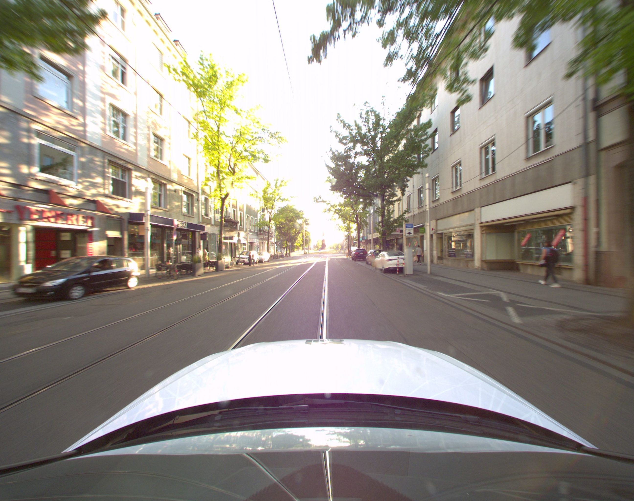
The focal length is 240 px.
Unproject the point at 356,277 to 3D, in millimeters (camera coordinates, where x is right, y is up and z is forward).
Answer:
(1929, -1568, 13094)

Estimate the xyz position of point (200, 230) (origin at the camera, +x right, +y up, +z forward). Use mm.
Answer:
(-12169, 1852, 23903)

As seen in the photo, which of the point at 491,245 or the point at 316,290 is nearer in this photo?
the point at 316,290

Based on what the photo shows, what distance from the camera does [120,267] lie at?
1071cm

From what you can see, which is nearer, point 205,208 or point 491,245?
point 491,245

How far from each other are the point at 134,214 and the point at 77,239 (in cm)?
340

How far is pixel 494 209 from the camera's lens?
43.1 ft

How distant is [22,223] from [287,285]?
12.3 metres

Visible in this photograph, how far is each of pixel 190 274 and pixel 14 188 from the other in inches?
346

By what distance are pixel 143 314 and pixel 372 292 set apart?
684 centimetres

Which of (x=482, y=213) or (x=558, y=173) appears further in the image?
(x=482, y=213)

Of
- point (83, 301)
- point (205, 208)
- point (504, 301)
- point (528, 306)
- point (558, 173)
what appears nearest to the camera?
point (528, 306)

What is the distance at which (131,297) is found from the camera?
8340 millimetres

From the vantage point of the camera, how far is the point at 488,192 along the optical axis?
1352 centimetres

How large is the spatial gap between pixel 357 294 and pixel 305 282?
394 centimetres

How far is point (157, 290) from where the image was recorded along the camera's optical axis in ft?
31.7

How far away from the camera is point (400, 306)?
6.55 m

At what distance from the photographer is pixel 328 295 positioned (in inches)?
317

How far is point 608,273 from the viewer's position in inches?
307

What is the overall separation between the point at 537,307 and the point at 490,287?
3117 mm

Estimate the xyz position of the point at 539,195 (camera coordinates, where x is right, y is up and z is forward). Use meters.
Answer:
(9.48, 2.31, 10.31)

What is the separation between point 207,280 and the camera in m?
12.8

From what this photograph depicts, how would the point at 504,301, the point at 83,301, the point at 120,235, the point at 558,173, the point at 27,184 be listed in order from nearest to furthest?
the point at 504,301 < the point at 83,301 < the point at 558,173 < the point at 27,184 < the point at 120,235
